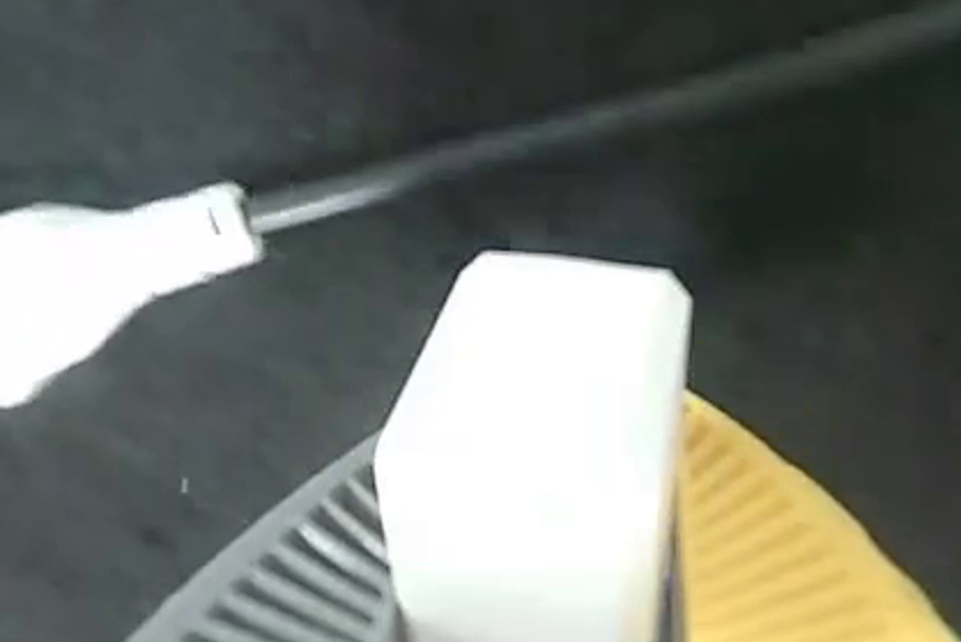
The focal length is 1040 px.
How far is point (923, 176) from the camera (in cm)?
13.6
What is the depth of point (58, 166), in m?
0.14
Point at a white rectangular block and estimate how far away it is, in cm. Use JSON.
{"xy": [534, 525], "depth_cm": 8.7}
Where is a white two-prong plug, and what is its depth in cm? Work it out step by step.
Location: (51, 286)
Opposite edges: (18, 209), (101, 347)
Apparent size = √((101 - 18)² + (347 - 209)²) = 161 px
Physical size ≈ 2.1 cm
Depth = focal length × physical size / apparent size = 1040 × 2.1 / 161 = 13.6 cm
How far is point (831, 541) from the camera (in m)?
0.10
